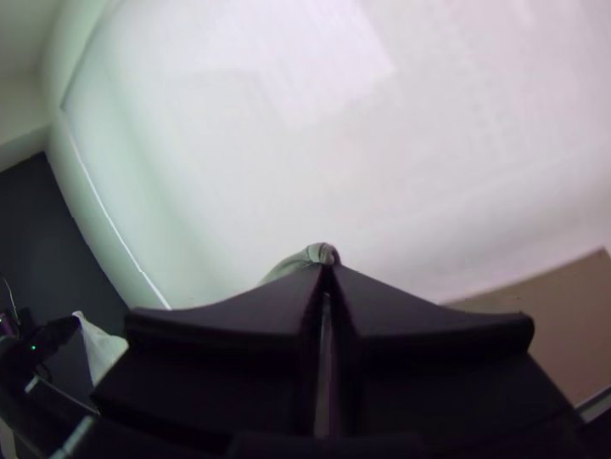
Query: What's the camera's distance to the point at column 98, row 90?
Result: 30.0 inches
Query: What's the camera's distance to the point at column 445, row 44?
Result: 15.4 inches
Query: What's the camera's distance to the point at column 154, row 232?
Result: 38.2 inches
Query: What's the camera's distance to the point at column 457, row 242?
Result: 22.5 inches
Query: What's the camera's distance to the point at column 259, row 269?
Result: 33.1 inches
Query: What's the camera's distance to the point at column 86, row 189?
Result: 42.5 inches
